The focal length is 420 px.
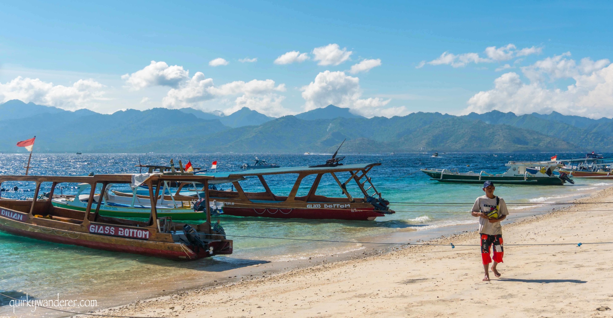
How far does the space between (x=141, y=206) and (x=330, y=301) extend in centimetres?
1787

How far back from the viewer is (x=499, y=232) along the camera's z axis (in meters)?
8.54

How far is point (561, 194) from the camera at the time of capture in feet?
114

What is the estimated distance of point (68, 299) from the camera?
416 inches

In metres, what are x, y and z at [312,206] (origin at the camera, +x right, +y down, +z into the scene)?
(0.30, 2.55, 22.62)

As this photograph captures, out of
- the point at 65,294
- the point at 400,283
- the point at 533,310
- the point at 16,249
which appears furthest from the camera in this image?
the point at 16,249

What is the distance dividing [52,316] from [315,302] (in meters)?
5.89

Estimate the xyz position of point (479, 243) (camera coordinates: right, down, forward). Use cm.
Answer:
(580, 283, 1417)

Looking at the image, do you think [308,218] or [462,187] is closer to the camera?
[308,218]

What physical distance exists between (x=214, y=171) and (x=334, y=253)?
4563 cm

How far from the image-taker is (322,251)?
50.1ft

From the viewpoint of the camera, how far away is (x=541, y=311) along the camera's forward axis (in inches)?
252

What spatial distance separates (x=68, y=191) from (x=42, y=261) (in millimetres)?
36161

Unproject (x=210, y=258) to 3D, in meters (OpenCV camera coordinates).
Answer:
(-3.28, 3.40, 14.41)

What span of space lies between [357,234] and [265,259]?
5.77 metres

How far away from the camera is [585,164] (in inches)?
2375

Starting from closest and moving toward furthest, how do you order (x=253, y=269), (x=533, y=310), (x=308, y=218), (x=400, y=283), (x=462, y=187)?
(x=533, y=310)
(x=400, y=283)
(x=253, y=269)
(x=308, y=218)
(x=462, y=187)

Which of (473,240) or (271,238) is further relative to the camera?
(271,238)

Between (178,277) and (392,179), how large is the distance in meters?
46.7

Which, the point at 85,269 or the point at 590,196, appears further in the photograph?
the point at 590,196

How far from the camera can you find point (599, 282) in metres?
7.52

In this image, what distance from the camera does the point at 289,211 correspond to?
75.8 feet

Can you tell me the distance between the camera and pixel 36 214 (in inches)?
765
